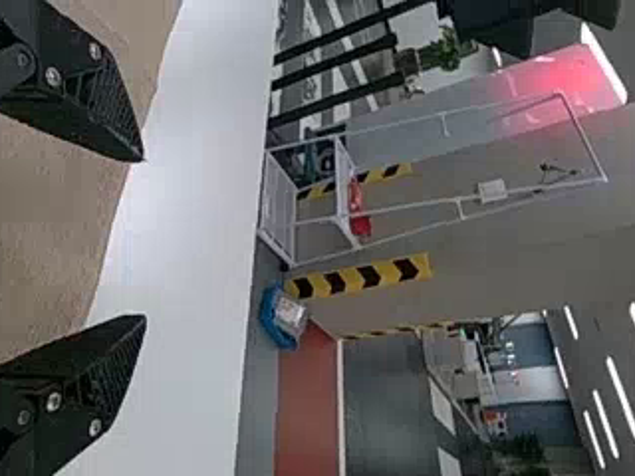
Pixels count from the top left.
> i need the depth for the spot at pixel (566, 451)
Report lengths in centimetres.
Roughly 1262 centimeters.
> I'm trying to figure out if the spot at pixel (191, 92) or the spot at pixel (114, 290) is closer to the camera. Which?
The spot at pixel (114, 290).
> Can you tell how far the spot at pixel (260, 350) is from the camera? Report lengths in centimetres.
Roughly 207 centimeters.
